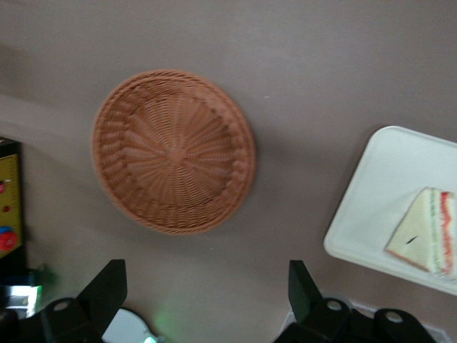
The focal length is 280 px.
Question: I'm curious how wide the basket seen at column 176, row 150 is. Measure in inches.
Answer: Width-wise, the basket seen at column 176, row 150 comes in at 11.4 in.

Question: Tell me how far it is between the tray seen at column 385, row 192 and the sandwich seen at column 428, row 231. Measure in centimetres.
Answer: Straight-line distance, the tray seen at column 385, row 192 to the sandwich seen at column 428, row 231: 10.8 cm.

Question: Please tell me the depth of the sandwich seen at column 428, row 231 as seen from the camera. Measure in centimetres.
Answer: From where the picture was taken, the sandwich seen at column 428, row 231 is about 50.0 cm away.

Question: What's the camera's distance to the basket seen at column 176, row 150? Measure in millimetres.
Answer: In this image, the depth of the basket seen at column 176, row 150 is roughly 520 mm.

